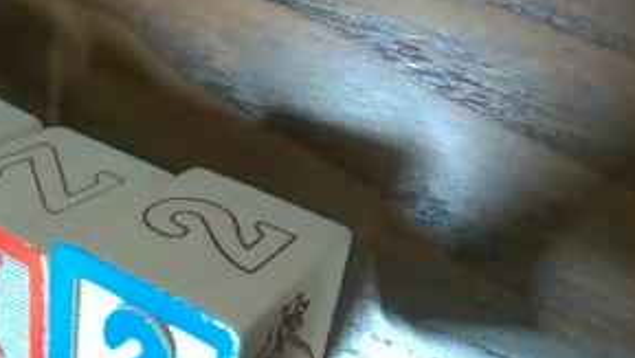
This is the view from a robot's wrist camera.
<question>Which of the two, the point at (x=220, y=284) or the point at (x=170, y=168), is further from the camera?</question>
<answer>the point at (x=170, y=168)</answer>
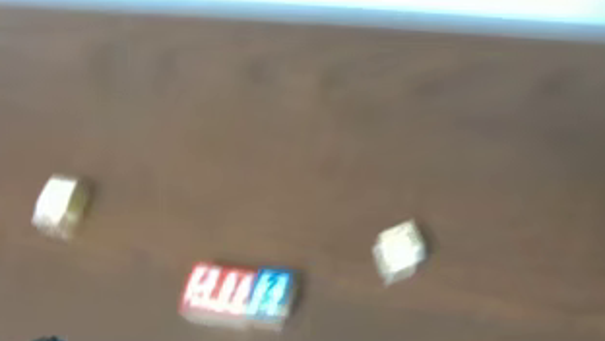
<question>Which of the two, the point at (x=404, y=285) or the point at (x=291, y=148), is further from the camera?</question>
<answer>the point at (x=291, y=148)</answer>
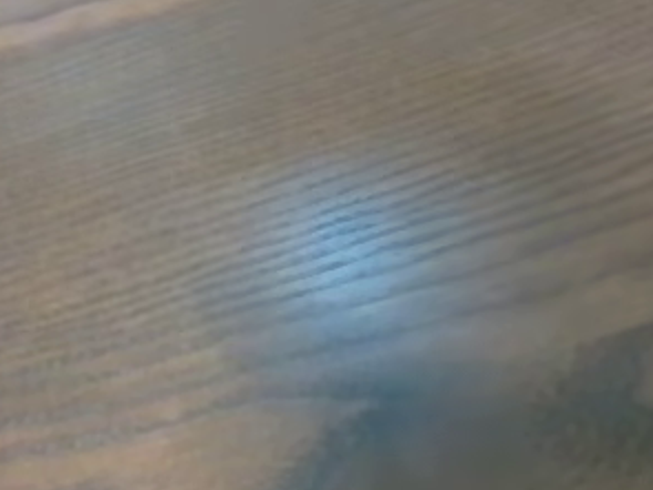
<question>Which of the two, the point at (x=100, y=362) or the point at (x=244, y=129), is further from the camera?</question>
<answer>the point at (x=244, y=129)</answer>
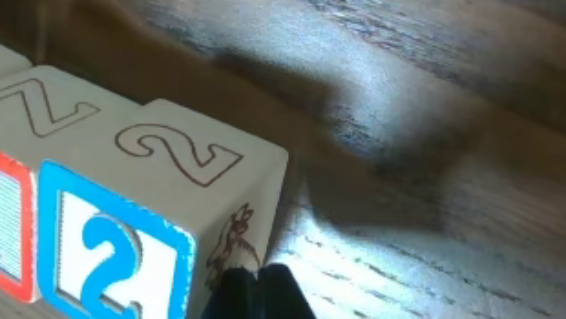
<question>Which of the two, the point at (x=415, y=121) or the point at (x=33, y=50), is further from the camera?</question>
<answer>the point at (x=33, y=50)</answer>
